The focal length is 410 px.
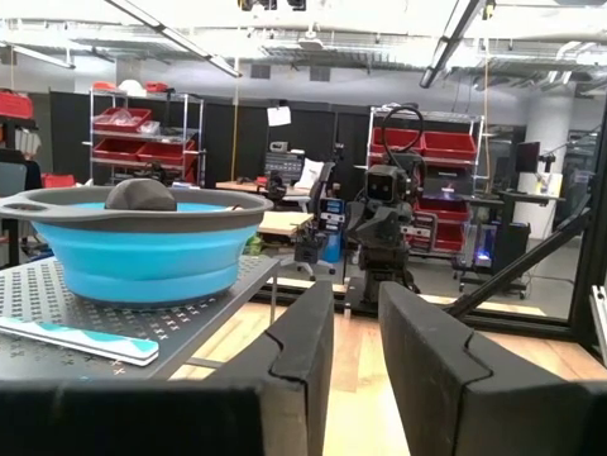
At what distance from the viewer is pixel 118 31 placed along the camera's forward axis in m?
4.897

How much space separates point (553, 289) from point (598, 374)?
3962 millimetres

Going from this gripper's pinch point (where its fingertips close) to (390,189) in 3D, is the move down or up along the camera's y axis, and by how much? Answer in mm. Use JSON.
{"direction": "up", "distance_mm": 77}

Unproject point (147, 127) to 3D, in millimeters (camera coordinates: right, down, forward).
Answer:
(-1841, -1188, 4920)

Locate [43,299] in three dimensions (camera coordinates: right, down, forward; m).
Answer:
(-0.189, 0.052, 0.304)

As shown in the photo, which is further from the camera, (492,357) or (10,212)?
(10,212)

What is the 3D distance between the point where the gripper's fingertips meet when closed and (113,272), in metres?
0.234

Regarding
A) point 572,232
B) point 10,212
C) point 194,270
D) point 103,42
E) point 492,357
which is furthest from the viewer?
point 103,42

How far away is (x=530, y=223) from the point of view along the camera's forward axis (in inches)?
152.50

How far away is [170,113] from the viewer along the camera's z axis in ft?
16.393

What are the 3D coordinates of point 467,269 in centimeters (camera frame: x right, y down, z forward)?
(177.6, 44.5, 435.4)

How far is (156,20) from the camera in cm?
441.9

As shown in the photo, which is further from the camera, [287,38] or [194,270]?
[287,38]

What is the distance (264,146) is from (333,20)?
1556mm

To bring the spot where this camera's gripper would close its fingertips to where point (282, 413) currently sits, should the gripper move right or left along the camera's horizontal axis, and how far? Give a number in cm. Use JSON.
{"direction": "left", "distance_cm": 1.7}

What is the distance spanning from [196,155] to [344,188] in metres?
1.820

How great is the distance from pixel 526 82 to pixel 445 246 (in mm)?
2188

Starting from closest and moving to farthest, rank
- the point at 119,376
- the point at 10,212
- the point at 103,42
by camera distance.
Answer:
the point at 119,376 → the point at 10,212 → the point at 103,42

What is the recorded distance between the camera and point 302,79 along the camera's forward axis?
16.608 feet

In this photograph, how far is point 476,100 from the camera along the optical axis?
4.862 meters

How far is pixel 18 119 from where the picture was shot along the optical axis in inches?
101.88

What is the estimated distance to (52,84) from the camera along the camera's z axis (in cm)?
513.4

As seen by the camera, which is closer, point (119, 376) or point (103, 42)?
point (119, 376)

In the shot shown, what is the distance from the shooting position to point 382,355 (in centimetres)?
60.4

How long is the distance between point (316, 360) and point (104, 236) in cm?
24.3

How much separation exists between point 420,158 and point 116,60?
18.109 ft

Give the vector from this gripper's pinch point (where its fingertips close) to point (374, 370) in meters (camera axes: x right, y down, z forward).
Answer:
(0.084, 0.175, 0.447)
